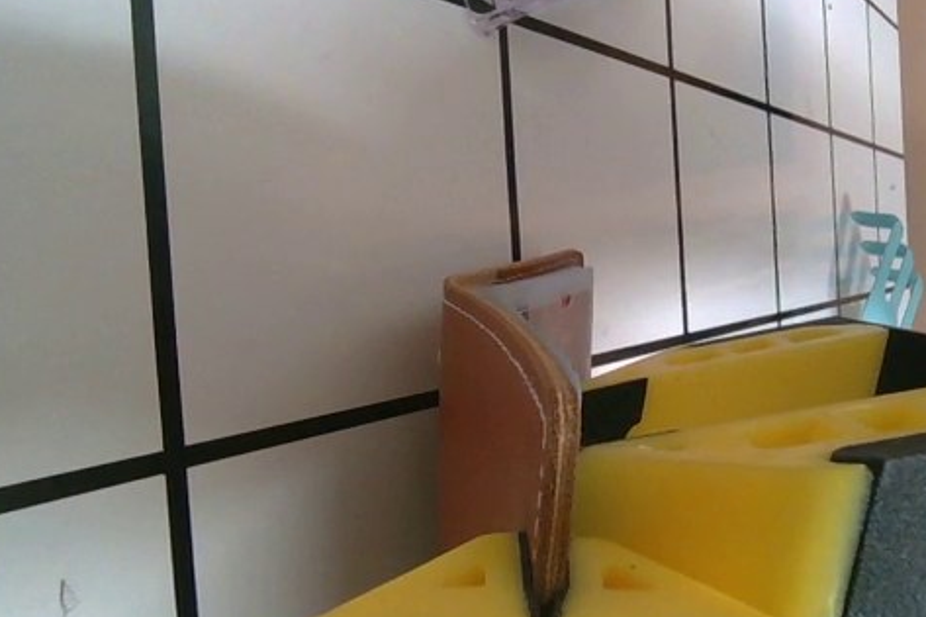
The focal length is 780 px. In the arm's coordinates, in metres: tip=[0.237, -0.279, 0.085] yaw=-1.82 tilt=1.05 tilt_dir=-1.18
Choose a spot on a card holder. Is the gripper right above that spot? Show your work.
Card holder: at (502, 412)
Where the gripper would land: (196, 507)
Error right in the picture ~ 0.014 m
Error up in the picture ~ 0.018 m
Picture right, in the arm's axes = (cos(yaw), sin(yaw)) = (cos(-1.82), sin(-1.82)) = (-0.247, -0.969)
Picture up, in the arm's axes = (-sin(yaw), cos(yaw)) = (0.969, -0.247)
Move = error right * picture right + error up * picture up = 0.014 * (-0.247, -0.969) + 0.018 * (0.969, -0.247) = (0.014, -0.018) m
Goal = tip + move = (0.237, -0.279) + (0.014, -0.018) = (0.251, -0.297) m
Length of the move = sqrt(0.014**2 + (-0.018)**2) = 0.023 m
Lined up (within 0.02 m)? 0.023 >= 0.02, so no
